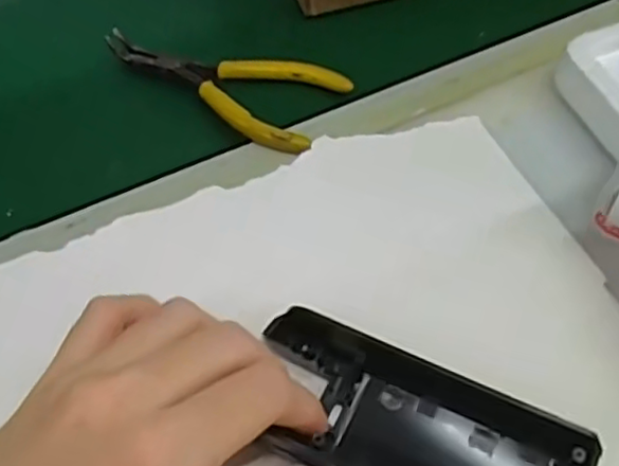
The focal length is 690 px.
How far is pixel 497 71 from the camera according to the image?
0.335 meters

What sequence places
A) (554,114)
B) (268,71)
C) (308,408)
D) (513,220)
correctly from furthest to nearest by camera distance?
(268,71) > (554,114) > (513,220) > (308,408)

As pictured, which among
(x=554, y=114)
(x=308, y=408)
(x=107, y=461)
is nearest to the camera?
(x=107, y=461)

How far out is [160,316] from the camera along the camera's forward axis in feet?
0.664

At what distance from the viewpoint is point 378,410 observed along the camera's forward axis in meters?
0.231

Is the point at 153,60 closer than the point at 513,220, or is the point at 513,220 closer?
the point at 513,220

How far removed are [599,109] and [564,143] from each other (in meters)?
0.018

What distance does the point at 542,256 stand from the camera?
10.67 inches

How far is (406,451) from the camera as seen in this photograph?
0.225m

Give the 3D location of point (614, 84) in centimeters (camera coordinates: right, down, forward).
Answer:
(12.5, -6.0, 29.7)

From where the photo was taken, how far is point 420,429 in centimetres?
22.9

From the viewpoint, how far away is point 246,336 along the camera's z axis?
20.0cm

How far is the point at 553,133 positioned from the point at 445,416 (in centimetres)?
14.1

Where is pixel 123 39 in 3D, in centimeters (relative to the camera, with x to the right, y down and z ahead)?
(-9.2, -9.4, 35.0)

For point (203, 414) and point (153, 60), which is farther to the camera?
point (153, 60)

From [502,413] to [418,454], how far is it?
31mm

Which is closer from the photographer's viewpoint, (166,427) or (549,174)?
(166,427)

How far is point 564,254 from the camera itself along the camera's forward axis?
0.893 feet

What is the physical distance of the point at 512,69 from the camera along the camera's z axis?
1.098ft

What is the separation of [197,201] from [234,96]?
0.074 meters

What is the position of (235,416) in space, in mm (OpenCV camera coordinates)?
(-19, 48, 175)
